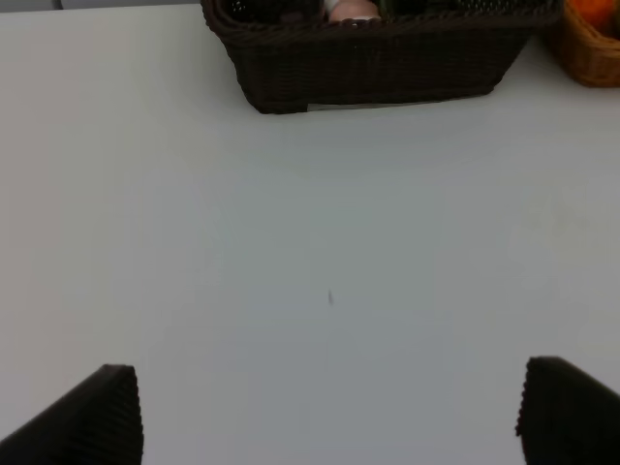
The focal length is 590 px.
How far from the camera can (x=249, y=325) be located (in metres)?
0.412

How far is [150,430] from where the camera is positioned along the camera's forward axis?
364 mm

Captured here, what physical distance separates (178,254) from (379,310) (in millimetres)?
156

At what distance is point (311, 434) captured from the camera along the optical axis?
367 millimetres

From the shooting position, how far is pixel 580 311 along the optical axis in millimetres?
434

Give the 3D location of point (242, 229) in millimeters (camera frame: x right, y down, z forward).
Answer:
(-52, 0, 464)

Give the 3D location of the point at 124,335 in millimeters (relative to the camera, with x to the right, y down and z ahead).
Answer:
(-125, 73, 403)

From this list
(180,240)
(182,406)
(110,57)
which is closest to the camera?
(182,406)

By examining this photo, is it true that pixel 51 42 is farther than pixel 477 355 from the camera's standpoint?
Yes

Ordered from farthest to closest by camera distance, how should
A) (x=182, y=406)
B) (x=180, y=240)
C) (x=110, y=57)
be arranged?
1. (x=110, y=57)
2. (x=180, y=240)
3. (x=182, y=406)

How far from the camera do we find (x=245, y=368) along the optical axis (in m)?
0.392

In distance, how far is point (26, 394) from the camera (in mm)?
374

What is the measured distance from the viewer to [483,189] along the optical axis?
1.653ft

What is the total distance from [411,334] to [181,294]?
0.544 feet

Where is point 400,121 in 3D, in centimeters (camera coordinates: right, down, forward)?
(8.6, -10.0, 55.1)

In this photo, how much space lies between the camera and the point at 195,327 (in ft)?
1.341

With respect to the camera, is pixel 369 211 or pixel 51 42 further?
pixel 51 42

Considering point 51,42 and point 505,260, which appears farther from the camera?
point 51,42

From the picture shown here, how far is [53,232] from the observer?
452 mm

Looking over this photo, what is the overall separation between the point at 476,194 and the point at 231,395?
26.4 cm

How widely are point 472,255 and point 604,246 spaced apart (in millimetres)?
108

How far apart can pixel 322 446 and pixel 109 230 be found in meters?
0.228

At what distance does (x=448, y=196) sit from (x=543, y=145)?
0.116 meters
